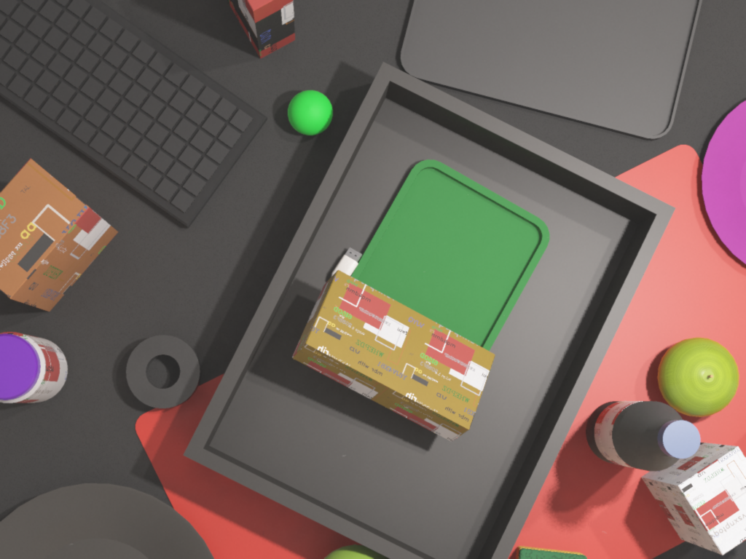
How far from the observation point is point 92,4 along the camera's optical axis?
1.309m

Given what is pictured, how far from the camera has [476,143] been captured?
1.323 meters

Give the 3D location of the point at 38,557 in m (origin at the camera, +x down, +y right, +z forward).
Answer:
(0.258, -0.311, 1.269)

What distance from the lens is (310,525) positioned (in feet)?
4.225

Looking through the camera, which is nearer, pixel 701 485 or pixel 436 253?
pixel 701 485

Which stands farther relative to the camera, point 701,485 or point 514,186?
point 514,186

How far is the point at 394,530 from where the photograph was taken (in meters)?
1.288

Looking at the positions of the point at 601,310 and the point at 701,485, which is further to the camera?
the point at 601,310

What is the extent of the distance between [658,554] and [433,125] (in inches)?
18.25

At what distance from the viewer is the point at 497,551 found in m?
1.219

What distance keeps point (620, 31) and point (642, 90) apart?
2.45 inches

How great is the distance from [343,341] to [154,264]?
218 mm

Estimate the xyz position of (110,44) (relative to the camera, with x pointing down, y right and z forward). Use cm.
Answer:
(-22.5, -25.0, 130.3)

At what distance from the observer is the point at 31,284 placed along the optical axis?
3.795 ft

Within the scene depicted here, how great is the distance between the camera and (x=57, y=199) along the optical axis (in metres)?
1.135

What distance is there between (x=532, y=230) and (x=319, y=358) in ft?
0.843

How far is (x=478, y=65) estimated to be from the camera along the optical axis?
1.332 metres
